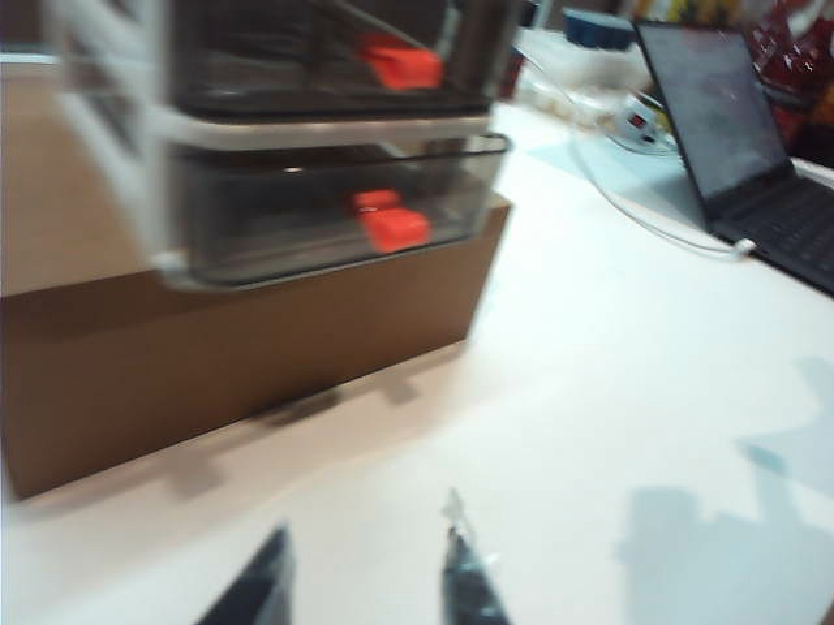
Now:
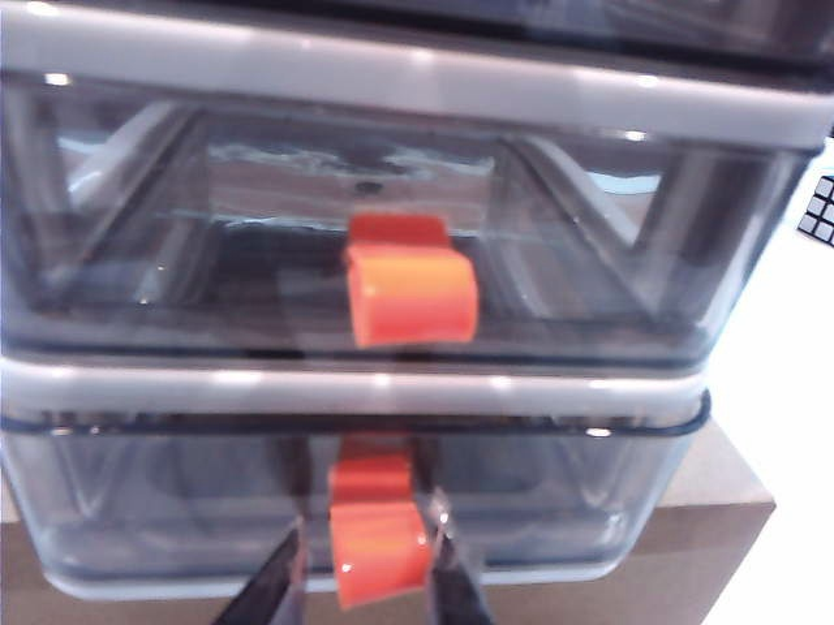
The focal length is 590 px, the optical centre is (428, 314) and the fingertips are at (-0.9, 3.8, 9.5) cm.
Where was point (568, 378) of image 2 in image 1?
[450, 117]
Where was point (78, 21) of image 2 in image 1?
out of view
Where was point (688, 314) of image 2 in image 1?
[479, 86]
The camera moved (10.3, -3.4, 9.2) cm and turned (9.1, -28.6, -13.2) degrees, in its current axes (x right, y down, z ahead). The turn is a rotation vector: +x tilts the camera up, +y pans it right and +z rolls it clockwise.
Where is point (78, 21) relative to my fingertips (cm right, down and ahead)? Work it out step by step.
Same point in image 1: out of view, so can't triangulate
Estimated depth ~ 7.7 cm
Right of the camera = (x - centre x) * depth / focal length = (78 - 428) * 7.7 / 590 = -4.6 cm
Down from the camera = (y - centre y) * depth / focal length = (21 - 314) * 7.7 / 590 = -3.8 cm
Offset = (right, down, depth) - fingertips = (-4.6, -3.8, 7.7) - (-0.9, 3.8, 9.5) = (-3.7, -7.6, -1.8) cm
If I closed now, would that point be between the fingertips? no
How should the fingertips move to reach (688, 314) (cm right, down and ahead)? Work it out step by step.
Same point in image 1: (479, 86)
Lens distortion: small
Without the rotation = (479, 86) rotated by (-9.1, 28.6, 13.2) degrees = (858, 211)
Shift in x = 858 - 688 = 170 px
Pixels from centre = 858 - 428 = 430 px
Depth = (focal length * move right - pixels from centre * move ahead) / shift = (590 * 10.3 - 430 * 9.2) / 170 = (6077 - 3956) / 170 = 2121 / 170 = 12.5 cm
Right of the camera = (x - centre x) * depth / focal length = (688 - 428) * 12.5 / 590 = 5.5 cm
Down from the camera = (y - centre y) * depth / focal length = (314 - 314) * 12.5 / 590 = 0.0 cm
Offset = (right, down, depth) - fingertips = (5.5, 0.0, 12.5) - (-0.9, 3.8, 9.5) = (6.4, -3.8, 3.0) cm
If I closed now, would that point be between the fingertips? no
